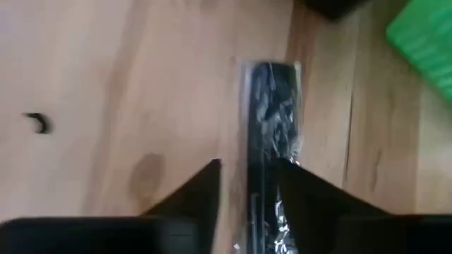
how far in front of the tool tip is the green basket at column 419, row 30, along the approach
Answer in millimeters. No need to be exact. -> The fingertips would draw level with the green basket at column 419, row 30 after a forward move of 35 mm.
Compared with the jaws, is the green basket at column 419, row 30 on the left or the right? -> To grasp the green basket at column 419, row 30, the jaws have to slide right.
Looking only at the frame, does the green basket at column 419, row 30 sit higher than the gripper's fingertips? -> Yes.
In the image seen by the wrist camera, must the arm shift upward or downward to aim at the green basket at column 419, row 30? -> For the fingers to point right at the green basket at column 419, row 30, the wrist-cam view says move up.
